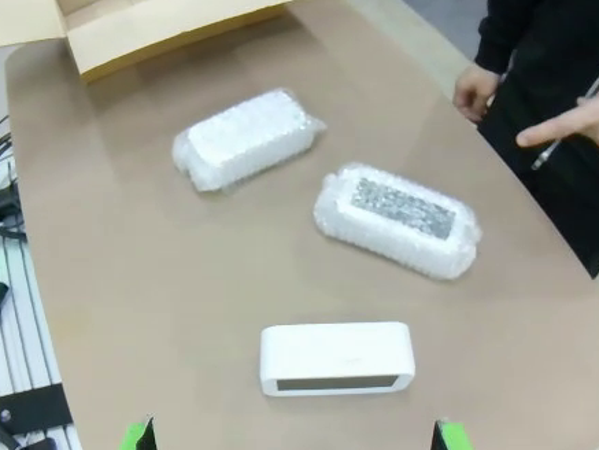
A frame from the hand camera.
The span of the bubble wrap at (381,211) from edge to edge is 9 cm.
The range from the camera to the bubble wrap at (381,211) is 50 cm.
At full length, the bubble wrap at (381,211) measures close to 17 cm.
